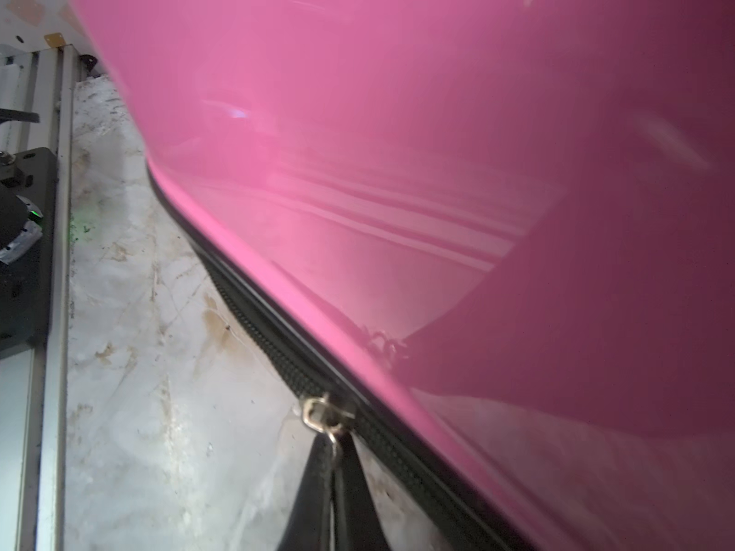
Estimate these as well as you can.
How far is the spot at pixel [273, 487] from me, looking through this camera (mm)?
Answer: About 170 millimeters.
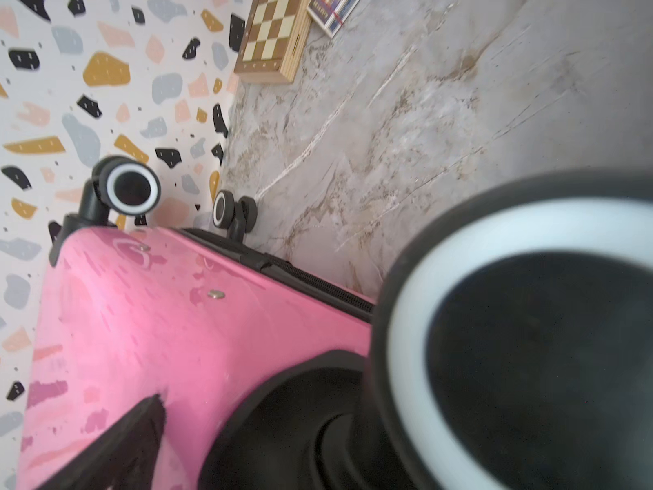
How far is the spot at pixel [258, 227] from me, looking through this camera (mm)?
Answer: About 407 millimeters.
